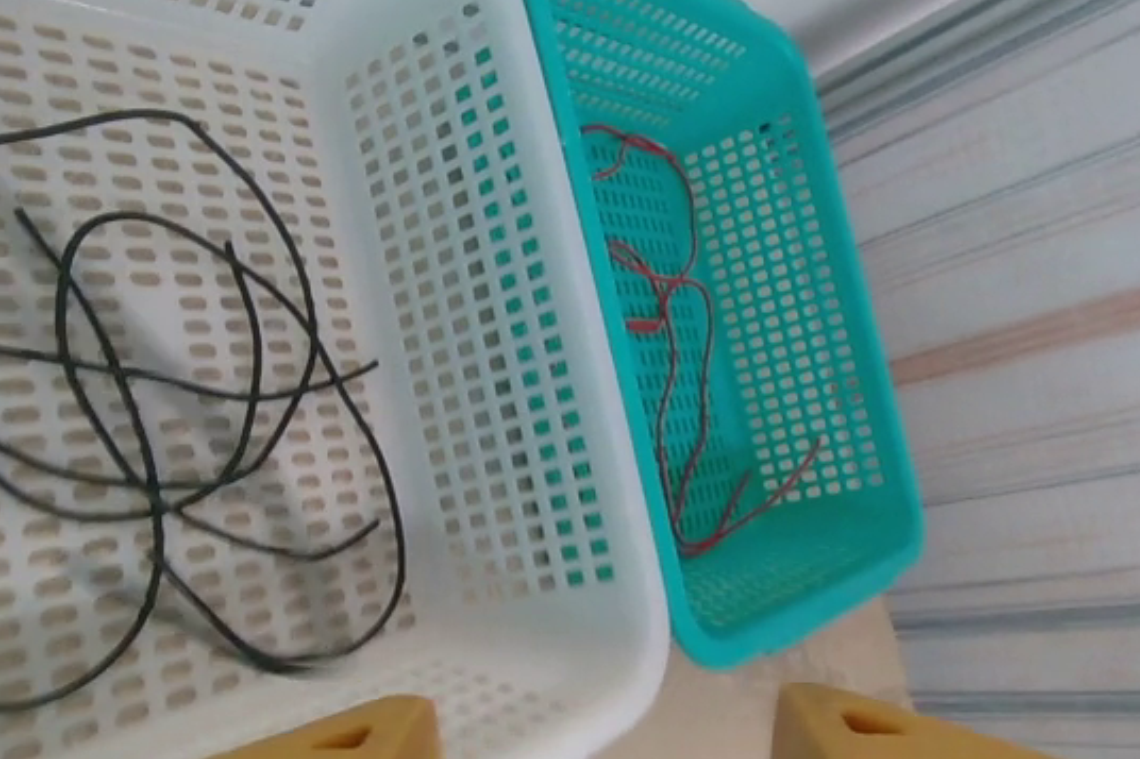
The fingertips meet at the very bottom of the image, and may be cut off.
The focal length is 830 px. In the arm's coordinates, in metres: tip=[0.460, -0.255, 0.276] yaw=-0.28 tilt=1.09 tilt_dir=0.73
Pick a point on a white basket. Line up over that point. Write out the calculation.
White basket: pixel (351, 54)
Spot straight below the gripper: (31, 745)
Gap right in the image ≈ 0.048 m
Gap up in the image ≈ 0.290 m
Image right, in the arm's axes = (cos(yaw), sin(yaw)) = (cos(-0.28), sin(-0.28)) = (0.961, -0.276)
Image up, in the arm's axes = (-sin(yaw), cos(yaw)) = (0.276, 0.961)
Move = gap right · image right + gap up · image up = 0.048 · (0.961, -0.276) + 0.290 · (0.276, 0.961) = (0.126, 0.265) m
Goal = tip + move = (0.460, -0.255) + (0.126, 0.265) = (0.586, 0.010) m
Distance to move = √(0.126² + 0.265²) = 0.293 m
Lined up already (within 0.02 m)? 0.293 ≥ 0.02, so no
